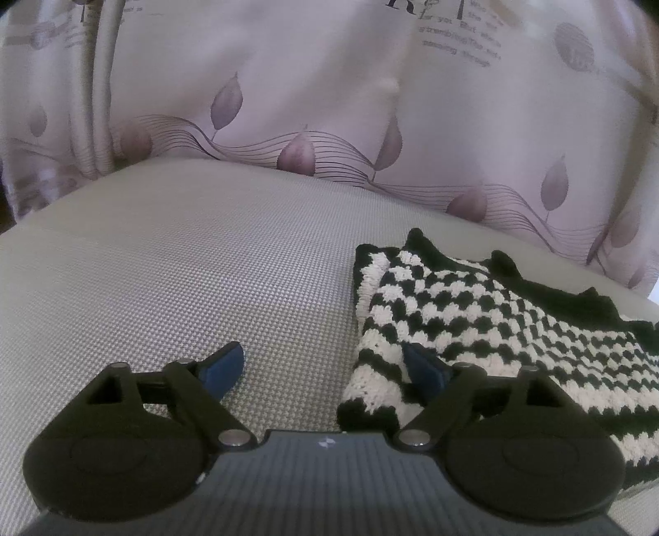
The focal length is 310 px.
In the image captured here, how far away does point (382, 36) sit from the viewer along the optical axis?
11.59 inches

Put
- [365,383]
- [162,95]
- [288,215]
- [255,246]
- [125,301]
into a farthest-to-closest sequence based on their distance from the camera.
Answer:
[162,95] → [288,215] → [255,246] → [125,301] → [365,383]

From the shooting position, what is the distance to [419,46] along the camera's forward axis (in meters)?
0.271

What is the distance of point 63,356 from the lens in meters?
0.126

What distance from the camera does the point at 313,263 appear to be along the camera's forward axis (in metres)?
0.247

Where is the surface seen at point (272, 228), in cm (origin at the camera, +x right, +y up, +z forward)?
(-4.5, 4.5, 28.2)

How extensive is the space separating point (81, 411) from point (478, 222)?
1.538 ft

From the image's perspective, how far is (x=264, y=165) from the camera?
433mm

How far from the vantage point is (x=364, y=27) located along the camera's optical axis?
296 millimetres

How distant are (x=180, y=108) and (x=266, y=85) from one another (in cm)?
13.9

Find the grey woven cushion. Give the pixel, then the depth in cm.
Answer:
(185,289), 19.5 cm

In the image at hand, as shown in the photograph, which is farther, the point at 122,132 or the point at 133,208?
the point at 122,132

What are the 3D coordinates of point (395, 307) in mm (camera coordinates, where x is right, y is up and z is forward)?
(42, -17, 168)

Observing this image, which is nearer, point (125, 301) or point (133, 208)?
point (125, 301)

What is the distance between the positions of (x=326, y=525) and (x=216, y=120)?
48.7 centimetres

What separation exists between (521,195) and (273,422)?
1.446 ft

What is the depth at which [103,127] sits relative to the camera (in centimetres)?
36.3

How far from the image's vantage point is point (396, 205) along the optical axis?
0.389 m

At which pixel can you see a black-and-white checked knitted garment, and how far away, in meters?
(474,313), 0.165 meters
